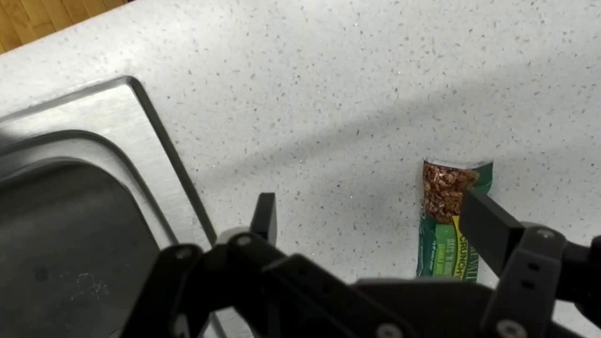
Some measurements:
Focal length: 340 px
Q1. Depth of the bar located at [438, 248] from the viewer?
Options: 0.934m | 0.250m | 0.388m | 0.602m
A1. 0.250m

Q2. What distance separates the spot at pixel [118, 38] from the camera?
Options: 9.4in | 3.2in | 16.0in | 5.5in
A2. 9.4in

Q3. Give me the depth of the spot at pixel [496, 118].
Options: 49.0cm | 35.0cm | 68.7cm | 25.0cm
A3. 25.0cm

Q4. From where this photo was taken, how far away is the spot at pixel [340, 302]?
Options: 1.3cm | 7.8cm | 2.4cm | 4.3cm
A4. 7.8cm

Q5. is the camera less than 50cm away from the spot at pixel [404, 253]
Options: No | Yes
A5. Yes

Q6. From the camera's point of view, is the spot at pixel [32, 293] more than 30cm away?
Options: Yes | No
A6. Yes

